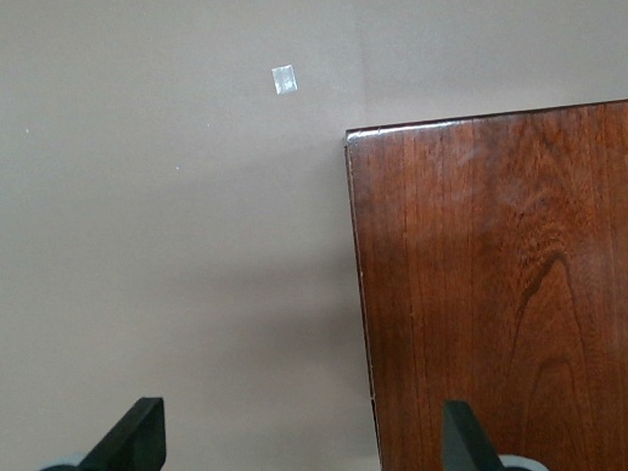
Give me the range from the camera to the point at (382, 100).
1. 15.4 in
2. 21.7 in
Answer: 2
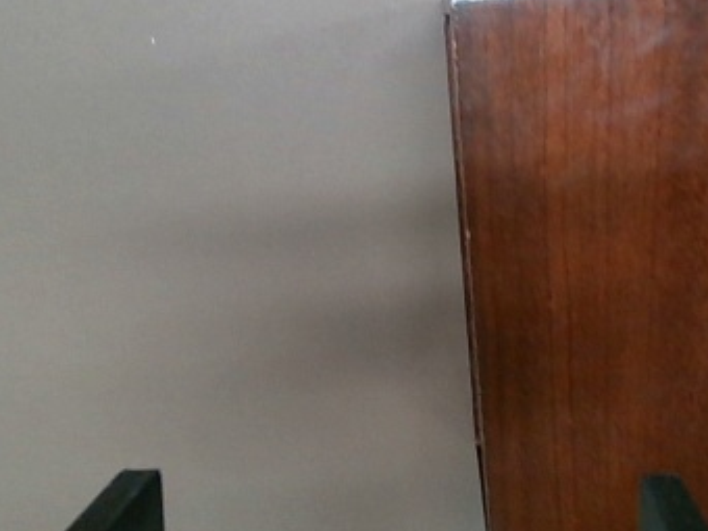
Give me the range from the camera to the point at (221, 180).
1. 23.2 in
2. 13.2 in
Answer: 1
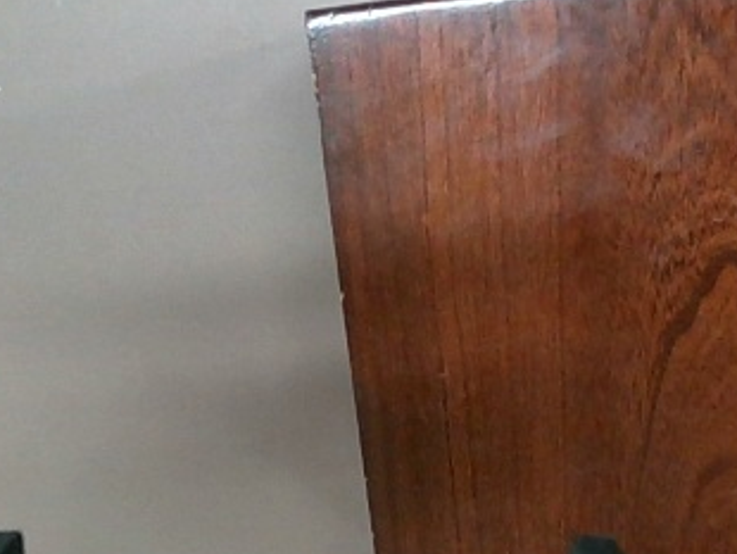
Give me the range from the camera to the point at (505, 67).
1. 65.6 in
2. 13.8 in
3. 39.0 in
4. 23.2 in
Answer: 2
